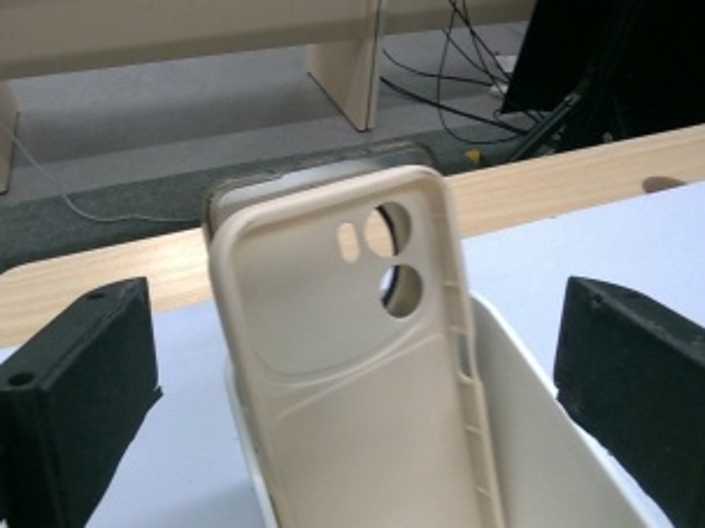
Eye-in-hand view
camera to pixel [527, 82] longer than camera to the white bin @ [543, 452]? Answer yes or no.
Yes
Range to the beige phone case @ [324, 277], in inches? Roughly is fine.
6 inches
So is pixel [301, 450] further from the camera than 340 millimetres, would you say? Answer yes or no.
No
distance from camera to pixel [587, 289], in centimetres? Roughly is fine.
9 centimetres
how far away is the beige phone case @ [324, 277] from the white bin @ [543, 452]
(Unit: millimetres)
90 millimetres
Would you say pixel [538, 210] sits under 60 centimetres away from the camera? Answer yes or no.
Yes
